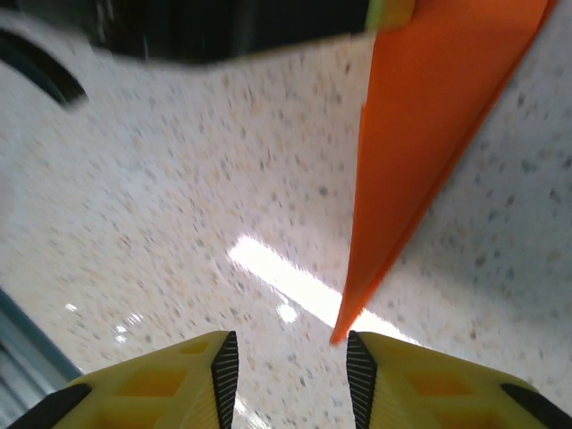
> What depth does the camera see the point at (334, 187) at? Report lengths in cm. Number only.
14.2
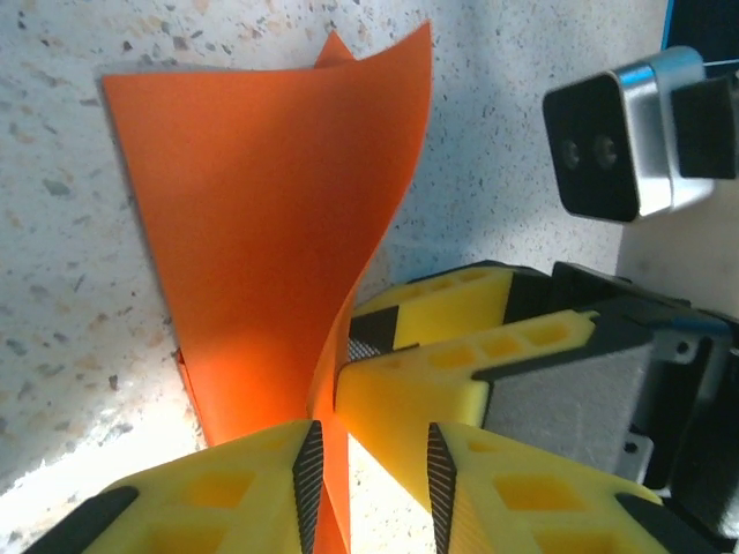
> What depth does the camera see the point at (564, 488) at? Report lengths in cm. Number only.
6.4
